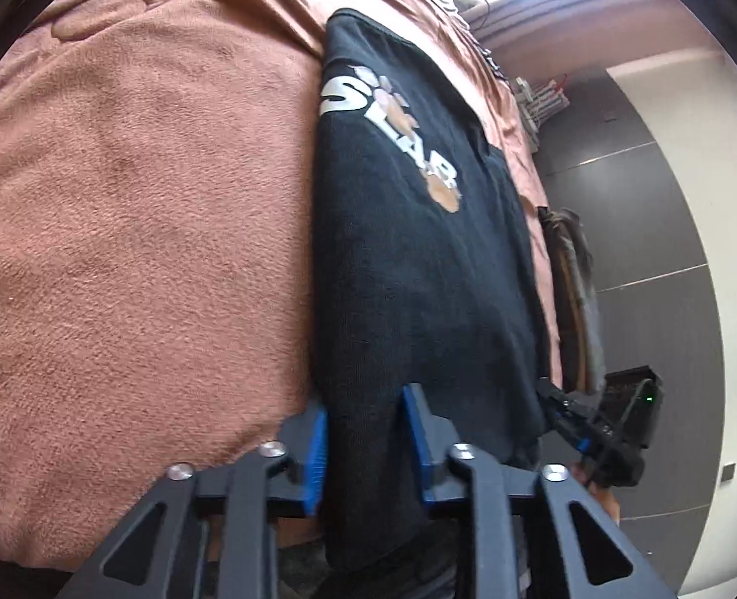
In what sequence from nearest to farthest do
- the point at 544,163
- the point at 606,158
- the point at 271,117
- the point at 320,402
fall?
1. the point at 320,402
2. the point at 271,117
3. the point at 606,158
4. the point at 544,163

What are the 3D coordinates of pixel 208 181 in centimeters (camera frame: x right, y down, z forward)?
(-5.8, -4.3, 9.6)

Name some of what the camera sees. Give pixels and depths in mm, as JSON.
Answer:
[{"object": "black garment", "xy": [413, 264], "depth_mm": 138}]

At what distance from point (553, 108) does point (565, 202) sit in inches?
23.00

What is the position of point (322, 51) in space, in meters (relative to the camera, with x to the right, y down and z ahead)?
(-0.030, -0.169, 0.159)

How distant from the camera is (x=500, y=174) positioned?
0.293m

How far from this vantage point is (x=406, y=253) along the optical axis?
0.136 metres

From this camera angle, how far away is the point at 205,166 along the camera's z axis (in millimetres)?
96

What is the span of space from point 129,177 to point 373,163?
10.3 cm

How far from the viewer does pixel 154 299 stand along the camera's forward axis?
3.02 inches

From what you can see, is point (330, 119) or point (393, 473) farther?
point (330, 119)

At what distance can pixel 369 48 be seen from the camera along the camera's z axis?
17.6cm

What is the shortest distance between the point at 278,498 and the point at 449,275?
0.129 m

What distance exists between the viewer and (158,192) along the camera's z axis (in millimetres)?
82

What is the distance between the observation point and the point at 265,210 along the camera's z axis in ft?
0.370

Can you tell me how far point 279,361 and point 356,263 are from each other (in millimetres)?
45

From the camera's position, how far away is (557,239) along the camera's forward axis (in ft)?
1.580
